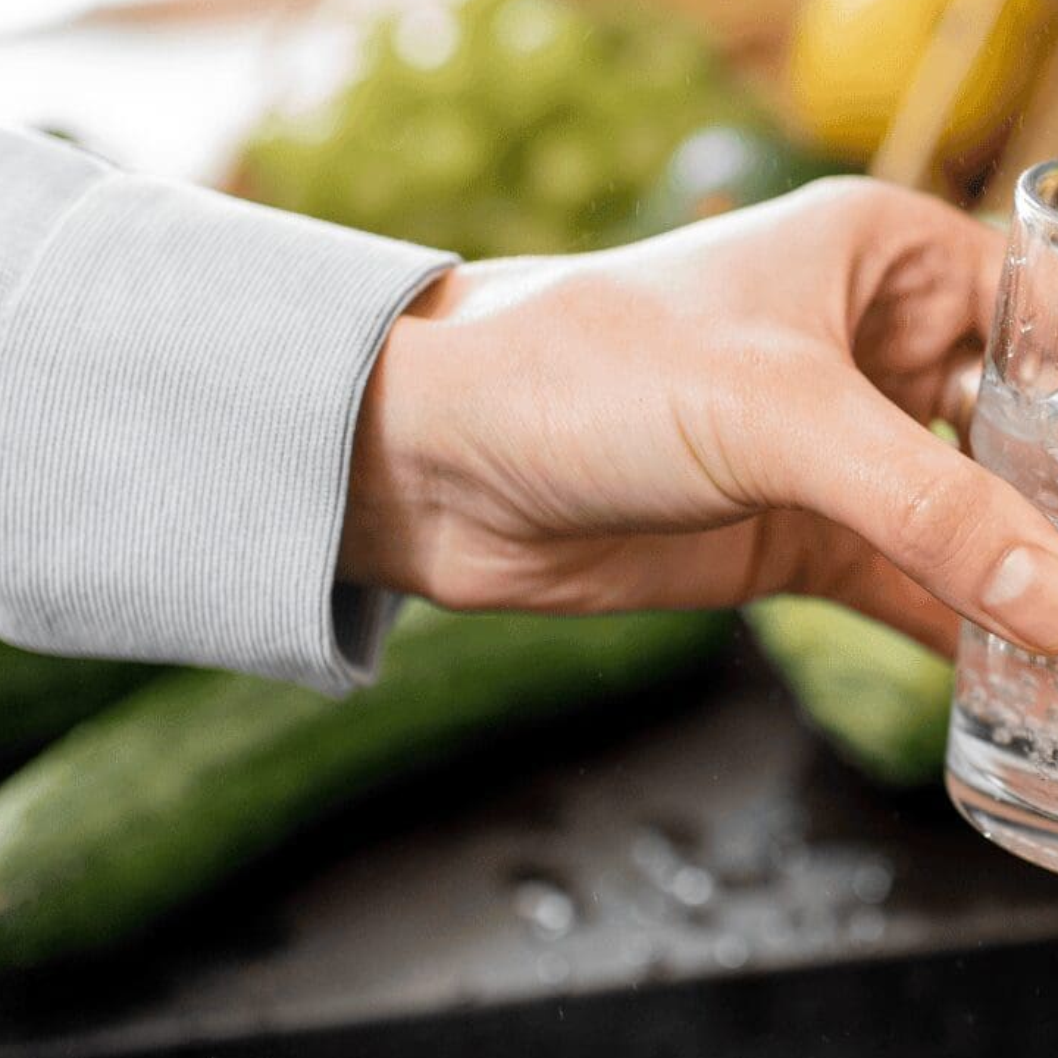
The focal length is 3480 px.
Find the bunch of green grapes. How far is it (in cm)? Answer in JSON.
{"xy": [501, 113], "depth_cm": 85.2}
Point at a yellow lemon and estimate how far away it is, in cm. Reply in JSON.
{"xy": [892, 37], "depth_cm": 87.3}
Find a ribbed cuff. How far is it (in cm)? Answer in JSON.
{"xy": [185, 434], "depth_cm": 55.4}
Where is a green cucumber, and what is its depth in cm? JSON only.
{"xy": [235, 783], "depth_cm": 70.7}
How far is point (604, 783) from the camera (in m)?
0.75
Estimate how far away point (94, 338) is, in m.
0.55
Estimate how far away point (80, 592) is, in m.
0.57
